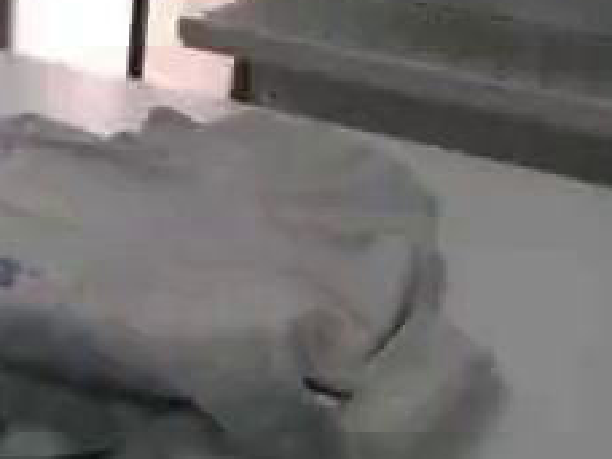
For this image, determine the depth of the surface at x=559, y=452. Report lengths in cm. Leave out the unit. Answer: 32.8
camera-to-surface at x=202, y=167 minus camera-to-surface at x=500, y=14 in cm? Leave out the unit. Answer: -98.9
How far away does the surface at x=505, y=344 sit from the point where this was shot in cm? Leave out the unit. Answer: 39.9
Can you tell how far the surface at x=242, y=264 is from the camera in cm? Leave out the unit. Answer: 39.0
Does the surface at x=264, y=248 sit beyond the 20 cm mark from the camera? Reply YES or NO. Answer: YES
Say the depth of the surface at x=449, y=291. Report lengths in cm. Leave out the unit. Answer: 44.0
